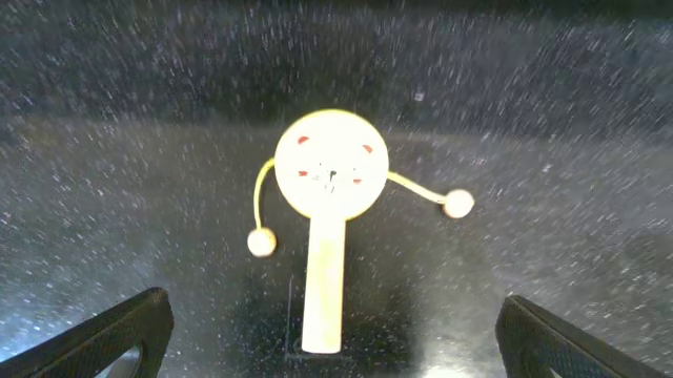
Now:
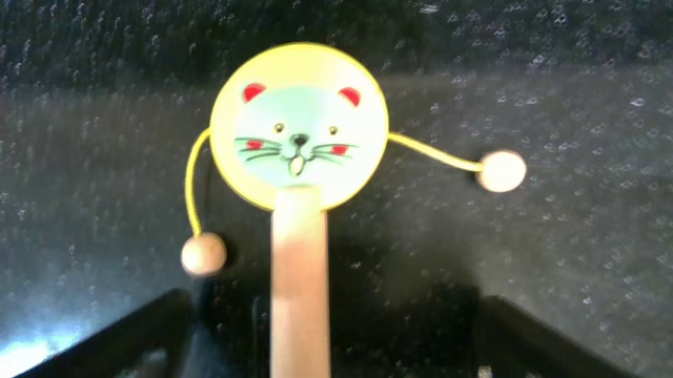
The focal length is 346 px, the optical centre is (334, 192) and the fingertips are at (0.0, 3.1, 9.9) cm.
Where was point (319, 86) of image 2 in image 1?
[346, 140]
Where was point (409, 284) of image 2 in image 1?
[395, 273]
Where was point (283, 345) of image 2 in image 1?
[314, 299]
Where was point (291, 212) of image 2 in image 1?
[324, 219]
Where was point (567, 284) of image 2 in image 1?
[498, 281]
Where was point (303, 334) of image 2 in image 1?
[327, 293]
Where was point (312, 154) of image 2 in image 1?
[339, 183]
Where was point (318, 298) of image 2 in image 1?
[338, 275]
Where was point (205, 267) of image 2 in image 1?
[262, 250]
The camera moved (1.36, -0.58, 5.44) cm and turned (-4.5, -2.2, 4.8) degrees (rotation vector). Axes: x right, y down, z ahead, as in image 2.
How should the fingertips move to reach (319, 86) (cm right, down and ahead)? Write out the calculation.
Match in image 1: (346, 140)
Lens distortion: small
Without the rotation = (346, 140) rotated by (4.5, 2.2, -4.8) degrees = (354, 110)
Parallax in x = 354 − 319 = 35 px
Pixels from centre = 354 − 334 = 20 px
Depth = (focal length × move right − pixels from centre × move ahead) ÷ parallax = (346 × 1.36 − 20 × 5.44) ÷ 35 = (470.56 − 108.8) ÷ 35 = 361.76 ÷ 35 = 10.3 cm
Right of the camera = (x − centre x) × depth ÷ focal length = (319 − 334) × 10.3 ÷ 346 = -0.4 cm
Down from the camera = (y − centre y) × depth ÷ focal length = (86 − 192) × 10.3 ÷ 346 = -3.2 cm
From the fingertips = (right, down, depth) − fingertips = (-0.4, -3.2, 10.3) − (0.0, 3.1, 9.9) = (-0.4, -6.3, 0.4) cm
Would the fingertips close on that exact spot? no
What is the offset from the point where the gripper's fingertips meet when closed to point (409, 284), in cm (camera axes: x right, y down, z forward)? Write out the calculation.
Match in image 1: (395, 273)
Lens distortion: small
Without the rotation = (395, 273) rotated by (4.5, 2.2, -4.8) degrees = (413, 239)
Parallax in y = 239 − 284 = -45 px
Pixels from centre = 239 − 192 = 47 px
Depth = (focal length × move down − pixels from centre × move ahead) ÷ parallax = (346 × (-0.58) − 47 × 5.44) ÷ (-45) = (-200.68 − 255.68) ÷ (-45) = -456.36 ÷ (-45) = 10.1 cm
Right of the camera = (x − centre x) × depth ÷ focal length = (409 − 334) × 10.1 ÷ 346 = 2.2 cm
Down from the camera = (y − centre y) × depth ÷ focal length = (284 − 192) × 10.1 ÷ 346 = 2.7 cm
From the fingertips = (right, down, depth) − fingertips = (2.2, 2.7, 10.1) − (0.0, 3.1, 9.9) = (2.2, -0.4, 0.2) cm
Would the fingertips close on that exact spot? maybe
